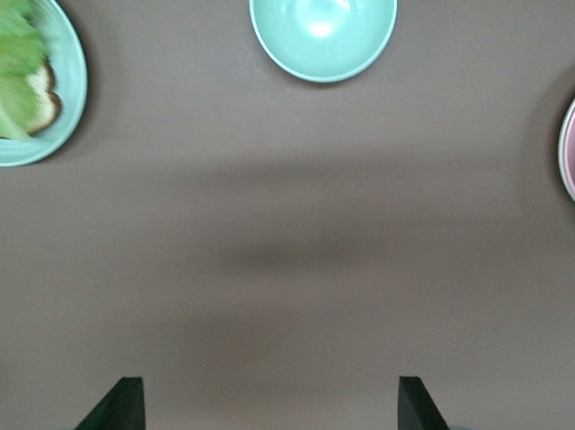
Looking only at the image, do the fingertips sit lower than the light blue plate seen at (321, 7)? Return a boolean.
true
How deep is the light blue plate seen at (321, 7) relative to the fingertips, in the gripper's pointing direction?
0.288 metres
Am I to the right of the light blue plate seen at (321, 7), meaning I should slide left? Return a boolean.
false
